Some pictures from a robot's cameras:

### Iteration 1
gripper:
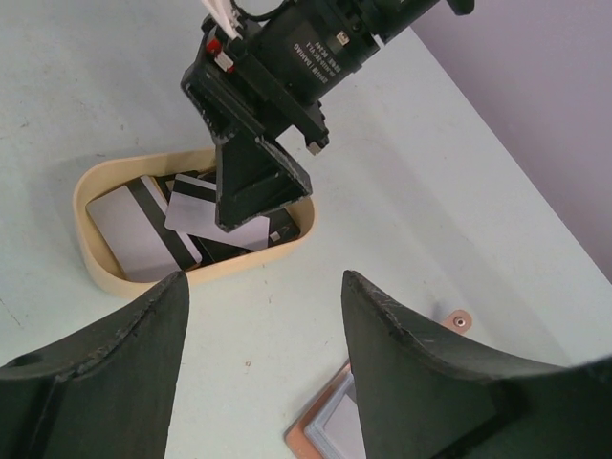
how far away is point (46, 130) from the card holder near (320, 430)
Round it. 32 centimeters
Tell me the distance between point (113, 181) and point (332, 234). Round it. 21 centimeters
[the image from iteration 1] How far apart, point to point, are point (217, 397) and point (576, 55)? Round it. 64 centimeters

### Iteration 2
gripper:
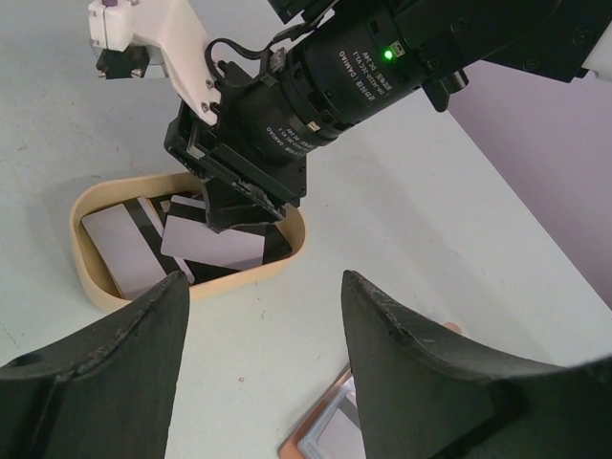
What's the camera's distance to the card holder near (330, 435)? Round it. 32 centimeters
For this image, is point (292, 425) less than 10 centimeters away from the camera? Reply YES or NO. NO
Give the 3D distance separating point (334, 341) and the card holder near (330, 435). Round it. 8 centimeters
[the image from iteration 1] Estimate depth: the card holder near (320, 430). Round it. 30 centimeters
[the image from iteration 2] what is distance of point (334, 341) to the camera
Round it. 38 centimeters
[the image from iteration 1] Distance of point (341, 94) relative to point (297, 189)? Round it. 30 centimeters
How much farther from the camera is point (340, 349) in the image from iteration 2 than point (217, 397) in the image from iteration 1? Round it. 8 centimeters
